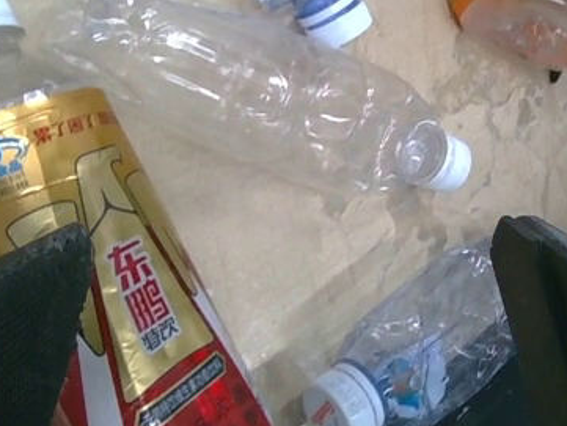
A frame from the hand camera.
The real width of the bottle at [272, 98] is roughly 0.055 m.
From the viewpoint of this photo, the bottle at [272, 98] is 0.259 m away.
